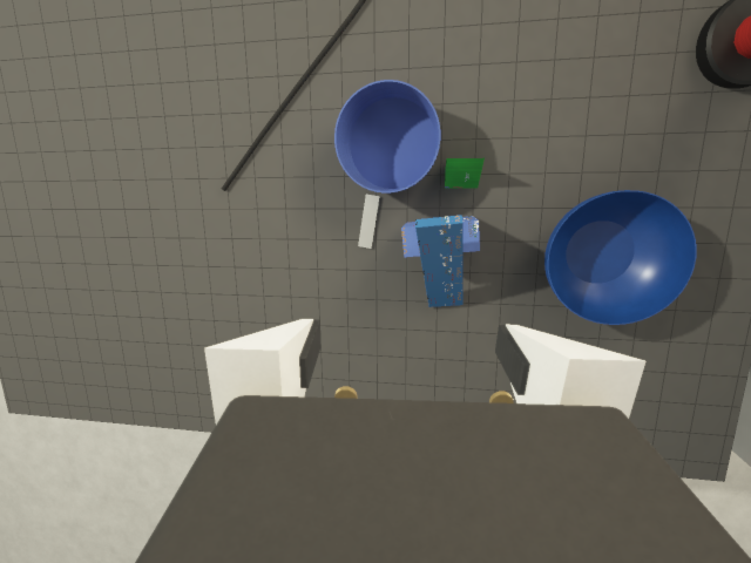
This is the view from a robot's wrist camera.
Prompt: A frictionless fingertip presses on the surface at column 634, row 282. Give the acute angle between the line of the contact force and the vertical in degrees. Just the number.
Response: 37

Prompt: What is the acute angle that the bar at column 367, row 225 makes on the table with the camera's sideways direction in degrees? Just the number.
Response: 81

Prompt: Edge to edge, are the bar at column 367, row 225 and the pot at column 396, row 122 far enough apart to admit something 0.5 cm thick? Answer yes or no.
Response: Yes.

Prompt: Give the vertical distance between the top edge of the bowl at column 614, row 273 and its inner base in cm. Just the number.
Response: 5.5

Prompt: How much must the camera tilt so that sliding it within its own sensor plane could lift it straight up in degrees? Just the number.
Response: 74

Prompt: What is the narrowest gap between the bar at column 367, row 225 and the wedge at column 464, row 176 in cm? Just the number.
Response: 8.3

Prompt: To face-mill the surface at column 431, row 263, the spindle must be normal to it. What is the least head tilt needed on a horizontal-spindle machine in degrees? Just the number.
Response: 43

